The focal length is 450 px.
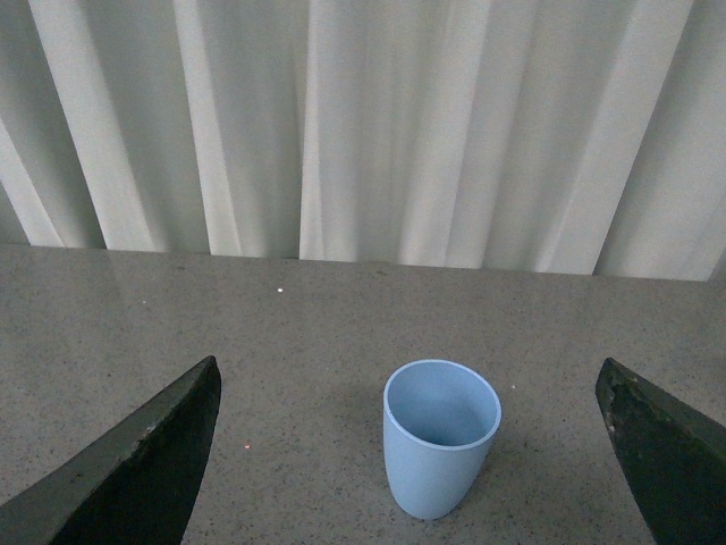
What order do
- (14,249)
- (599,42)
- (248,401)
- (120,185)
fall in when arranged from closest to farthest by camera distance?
(248,401)
(599,42)
(120,185)
(14,249)

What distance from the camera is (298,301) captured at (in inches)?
23.00

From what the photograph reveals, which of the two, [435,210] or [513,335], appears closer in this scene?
[513,335]

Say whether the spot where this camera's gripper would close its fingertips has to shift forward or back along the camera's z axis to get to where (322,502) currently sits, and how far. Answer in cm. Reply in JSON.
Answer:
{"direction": "forward", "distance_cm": 25.2}

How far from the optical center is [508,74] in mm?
513

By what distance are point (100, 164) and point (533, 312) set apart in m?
0.599

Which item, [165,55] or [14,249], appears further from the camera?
[14,249]

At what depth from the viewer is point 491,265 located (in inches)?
26.72

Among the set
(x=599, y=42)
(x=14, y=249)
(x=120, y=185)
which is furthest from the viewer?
(x=14, y=249)

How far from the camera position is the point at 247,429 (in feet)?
1.339

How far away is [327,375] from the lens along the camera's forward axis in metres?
0.470

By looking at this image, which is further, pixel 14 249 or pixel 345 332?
pixel 14 249

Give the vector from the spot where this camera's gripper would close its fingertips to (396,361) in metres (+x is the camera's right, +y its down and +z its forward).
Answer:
(0.028, 0.068, 0.391)

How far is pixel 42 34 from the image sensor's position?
0.502m

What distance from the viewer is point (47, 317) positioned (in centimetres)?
53.9

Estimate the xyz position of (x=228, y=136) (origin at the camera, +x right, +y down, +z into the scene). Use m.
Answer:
(-0.166, -0.176, 0.557)

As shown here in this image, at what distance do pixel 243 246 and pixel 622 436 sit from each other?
0.610 metres

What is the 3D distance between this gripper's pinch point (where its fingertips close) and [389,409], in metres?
0.209

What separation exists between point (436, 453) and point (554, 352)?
290 millimetres

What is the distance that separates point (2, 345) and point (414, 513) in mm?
473

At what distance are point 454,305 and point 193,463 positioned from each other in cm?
52.1

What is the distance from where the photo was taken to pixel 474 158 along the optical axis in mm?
569

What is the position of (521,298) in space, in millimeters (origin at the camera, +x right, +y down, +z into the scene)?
(213, 25, 607)

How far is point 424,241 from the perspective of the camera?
0.637 meters

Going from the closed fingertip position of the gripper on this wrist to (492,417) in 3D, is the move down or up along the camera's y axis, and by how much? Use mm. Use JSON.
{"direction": "down", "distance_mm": 73}

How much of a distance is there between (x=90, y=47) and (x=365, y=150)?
0.334 metres

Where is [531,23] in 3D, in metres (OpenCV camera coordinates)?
(0.182, -0.276, 0.484)
